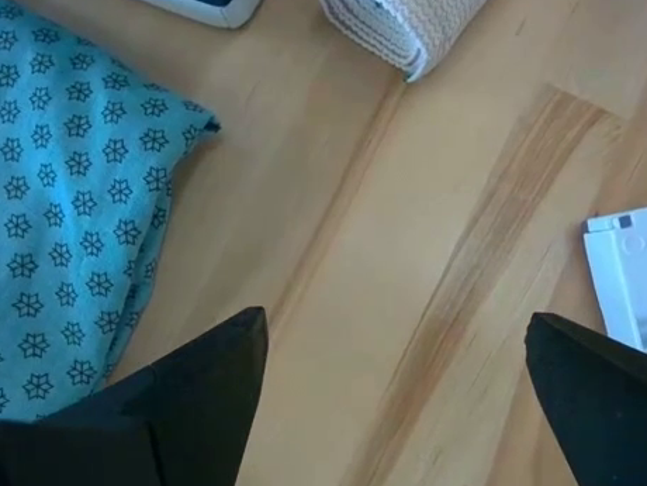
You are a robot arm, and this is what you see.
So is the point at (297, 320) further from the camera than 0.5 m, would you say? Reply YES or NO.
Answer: NO
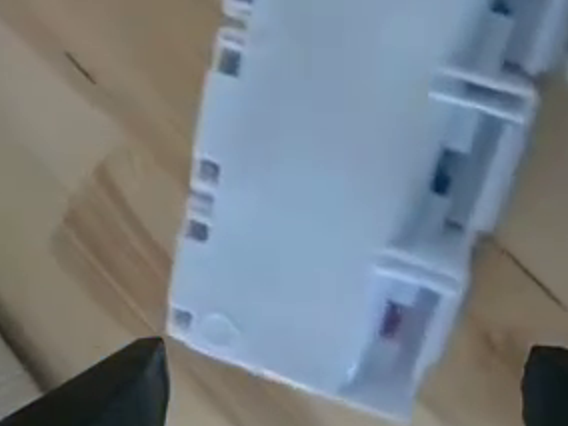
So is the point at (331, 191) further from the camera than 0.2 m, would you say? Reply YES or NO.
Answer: NO
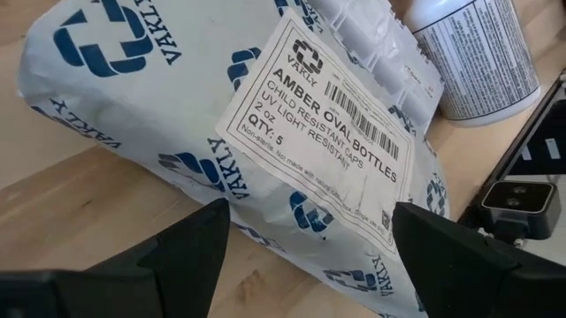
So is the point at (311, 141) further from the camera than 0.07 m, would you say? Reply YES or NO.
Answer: YES
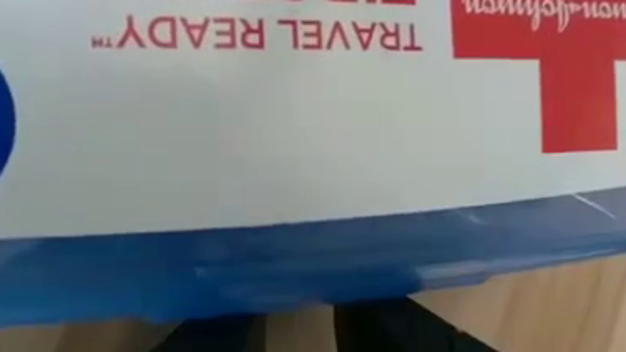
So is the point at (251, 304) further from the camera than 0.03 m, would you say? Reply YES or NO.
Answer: YES
